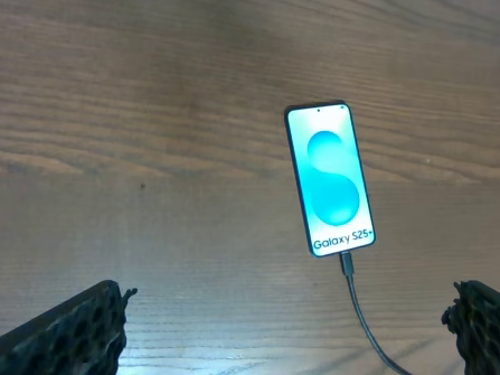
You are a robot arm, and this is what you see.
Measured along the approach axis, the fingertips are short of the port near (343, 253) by 9.4 in.
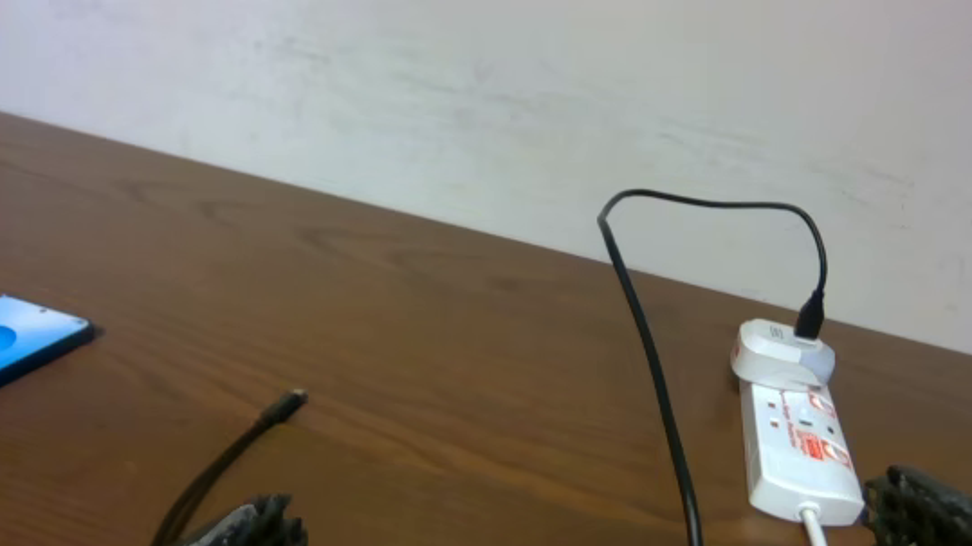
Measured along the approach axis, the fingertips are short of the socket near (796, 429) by 9.7 in.
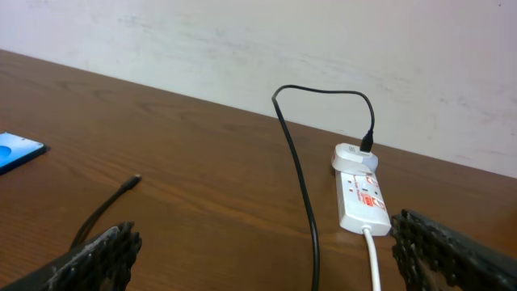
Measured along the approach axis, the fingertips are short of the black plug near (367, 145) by 12.7 in.
